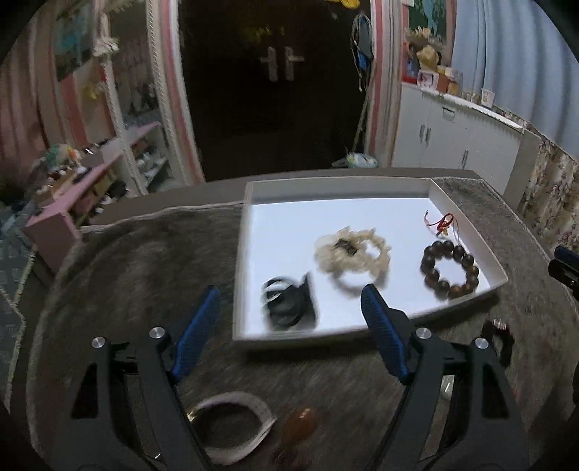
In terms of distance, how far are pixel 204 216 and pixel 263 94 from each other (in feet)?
4.899

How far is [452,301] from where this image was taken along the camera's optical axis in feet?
0.569

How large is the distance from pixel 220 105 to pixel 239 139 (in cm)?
32.5

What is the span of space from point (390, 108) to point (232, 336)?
1.736m

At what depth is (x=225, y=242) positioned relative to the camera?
0.291 m

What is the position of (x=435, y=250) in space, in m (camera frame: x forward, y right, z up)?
(0.246, 0.191, -0.025)

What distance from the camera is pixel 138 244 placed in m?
0.289

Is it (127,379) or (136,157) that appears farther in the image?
(136,157)

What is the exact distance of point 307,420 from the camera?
0.131 m

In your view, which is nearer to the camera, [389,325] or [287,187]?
[389,325]

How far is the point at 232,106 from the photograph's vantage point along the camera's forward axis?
1467 millimetres

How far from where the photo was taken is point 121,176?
1250 millimetres

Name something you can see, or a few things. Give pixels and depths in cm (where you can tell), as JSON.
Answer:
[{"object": "cream scrunchie", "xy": [351, 254], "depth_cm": 24.9}, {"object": "dark bead bracelet", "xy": [449, 272]}, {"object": "red string charm", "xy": [443, 222]}, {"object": "white tray", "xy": [326, 184], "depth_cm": 35.0}, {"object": "silver bangle", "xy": [232, 424]}]

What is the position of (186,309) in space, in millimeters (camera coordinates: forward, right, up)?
(216, -113, -85)

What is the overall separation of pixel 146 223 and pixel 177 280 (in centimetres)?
14.7

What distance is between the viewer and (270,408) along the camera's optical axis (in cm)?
14.5

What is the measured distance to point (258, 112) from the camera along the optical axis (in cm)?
153.6

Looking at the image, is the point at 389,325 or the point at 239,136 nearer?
the point at 389,325
